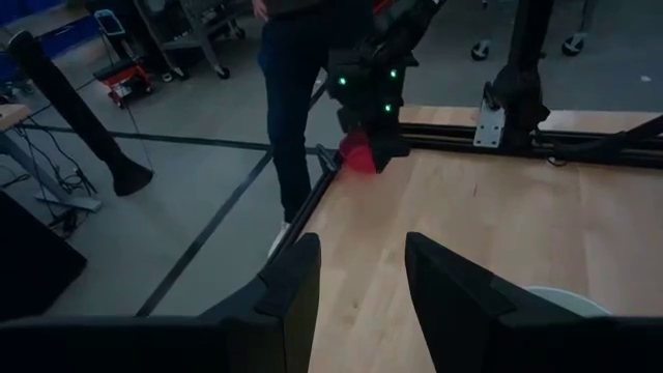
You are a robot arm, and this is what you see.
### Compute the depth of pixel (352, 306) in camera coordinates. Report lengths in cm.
53 cm.

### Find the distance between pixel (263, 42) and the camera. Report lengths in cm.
114 cm.

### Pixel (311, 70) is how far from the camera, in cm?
118 cm.

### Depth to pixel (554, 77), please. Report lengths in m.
2.21 m.

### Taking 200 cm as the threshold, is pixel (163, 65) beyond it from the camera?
Yep.

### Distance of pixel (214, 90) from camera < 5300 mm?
Yep.

